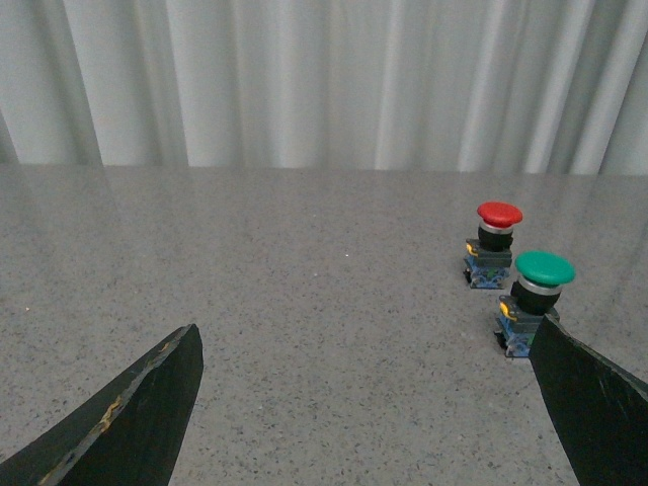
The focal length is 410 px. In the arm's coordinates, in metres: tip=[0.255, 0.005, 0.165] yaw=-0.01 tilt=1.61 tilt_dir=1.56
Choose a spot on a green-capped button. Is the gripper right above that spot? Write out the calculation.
Green-capped button: at (545, 268)
Where the gripper would land: below the image
Offset right in the image ≈ 0.143 m
Offset up in the image ≈ 0.155 m
Image right, in the arm's axes = (cos(yaw), sin(yaw)) = (cos(-0.01), sin(-0.01)) = (1.000, -0.010)
Image up, in the arm's axes = (-sin(yaw), cos(yaw)) = (0.010, 1.000)
Move = offset right * image right + offset up * image up = 0.143 * (1.000, -0.010) + 0.155 * (0.010, 1.000) = (0.145, 0.154) m
New position = tip + move = (0.255, 0.005) + (0.145, 0.154) = (0.400, 0.159) m
Length of the move = sqrt(0.145^2 + 0.154^2) = 0.212 m
Lined up (within 0.02 m)? 0.212 >= 0.02, so no
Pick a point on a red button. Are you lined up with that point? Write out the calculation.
Red button: at (500, 215)
Where the gripper would land: below the image
Offset right in the image ≈ 0.145 m
Offset up in the image ≈ 0.239 m
Image right, in the arm's axes = (cos(yaw), sin(yaw)) = (cos(-0.01), sin(-0.01)) = (1.000, -0.010)
Image up, in the arm's axes = (-sin(yaw), cos(yaw)) = (0.010, 1.000)
Move = offset right * image right + offset up * image up = 0.145 * (1.000, -0.010) + 0.239 * (0.010, 1.000) = (0.147, 0.238) m
New position = tip + move = (0.255, 0.005) + (0.147, 0.238) = (0.402, 0.243) m
Length of the move = sqrt(0.147^2 + 0.238^2) = 0.280 m
Lined up (within 0.02 m)? 0.280 >= 0.02, so no
